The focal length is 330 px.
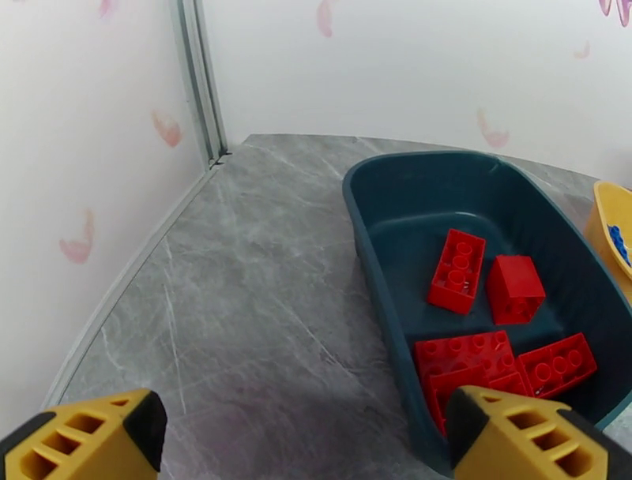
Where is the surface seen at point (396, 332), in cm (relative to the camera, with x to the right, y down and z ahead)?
(3.9, 3.7, 13.7)

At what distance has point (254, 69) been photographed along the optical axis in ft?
1.336

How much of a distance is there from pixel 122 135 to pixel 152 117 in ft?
0.188

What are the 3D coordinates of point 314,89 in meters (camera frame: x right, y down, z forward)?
(0.009, -0.212, 0.410)

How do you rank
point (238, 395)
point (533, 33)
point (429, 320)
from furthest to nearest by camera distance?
point (533, 33) → point (429, 320) → point (238, 395)

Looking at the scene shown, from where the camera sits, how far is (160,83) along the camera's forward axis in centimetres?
35.4

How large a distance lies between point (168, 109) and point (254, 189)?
0.571 ft

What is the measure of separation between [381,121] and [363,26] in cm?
13.4

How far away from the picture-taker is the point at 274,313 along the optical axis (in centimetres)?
23.2

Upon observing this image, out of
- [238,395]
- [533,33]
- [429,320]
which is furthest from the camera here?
[533,33]

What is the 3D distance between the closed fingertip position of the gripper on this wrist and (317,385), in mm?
105

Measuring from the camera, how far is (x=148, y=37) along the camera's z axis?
1.004 ft

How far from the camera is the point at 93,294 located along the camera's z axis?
0.984ft

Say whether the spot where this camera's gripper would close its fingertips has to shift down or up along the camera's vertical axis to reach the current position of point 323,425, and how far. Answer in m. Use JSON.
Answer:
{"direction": "down", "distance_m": 0.053}

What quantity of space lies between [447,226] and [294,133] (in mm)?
275

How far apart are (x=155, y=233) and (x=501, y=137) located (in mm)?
479

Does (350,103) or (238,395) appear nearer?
(238,395)

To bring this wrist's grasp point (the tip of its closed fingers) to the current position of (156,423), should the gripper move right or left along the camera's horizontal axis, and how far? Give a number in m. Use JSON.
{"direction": "left", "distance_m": 0.049}

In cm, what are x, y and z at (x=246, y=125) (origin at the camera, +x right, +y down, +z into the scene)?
(-9.0, -18.2, 47.0)

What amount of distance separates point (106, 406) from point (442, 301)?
20.3 centimetres

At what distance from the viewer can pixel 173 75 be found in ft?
1.220

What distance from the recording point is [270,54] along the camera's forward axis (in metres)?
0.388

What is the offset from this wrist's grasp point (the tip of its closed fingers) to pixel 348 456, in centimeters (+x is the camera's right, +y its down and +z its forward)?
(2.0, 6.6, 6.4)

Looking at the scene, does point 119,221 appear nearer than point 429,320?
No

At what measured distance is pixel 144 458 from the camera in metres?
0.072

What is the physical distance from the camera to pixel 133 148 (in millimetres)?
336
